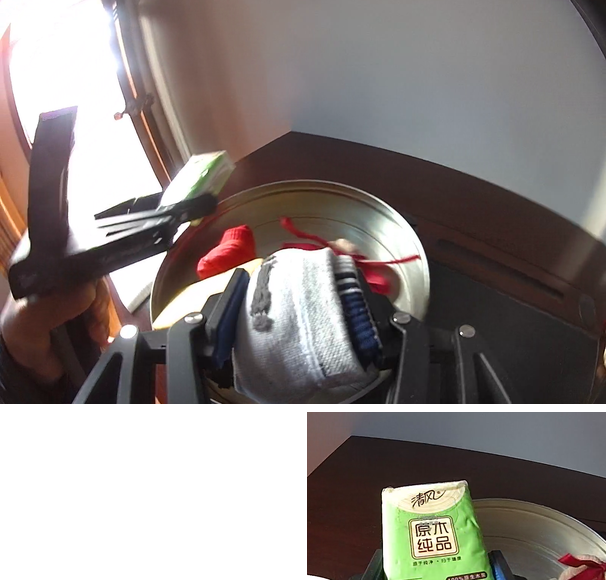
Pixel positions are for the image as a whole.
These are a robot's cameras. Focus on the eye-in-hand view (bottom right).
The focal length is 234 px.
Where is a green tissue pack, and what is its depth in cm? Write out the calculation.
Pixel: (435, 549)
Edges: (383, 553), (483, 545)
Apparent span = √((483 − 383)² + (553 − 545)²) = 100 px
Actual span ≈ 4.7 cm
Depth = focal length × actual span ÷ apparent span = 234 × 4.7 ÷ 100 = 11.0 cm
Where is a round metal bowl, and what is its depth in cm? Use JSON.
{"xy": [541, 526], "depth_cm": 25.7}
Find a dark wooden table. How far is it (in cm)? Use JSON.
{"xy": [344, 507], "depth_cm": 33.6}
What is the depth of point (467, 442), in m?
0.506
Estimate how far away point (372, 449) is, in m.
0.494
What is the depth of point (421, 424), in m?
0.496
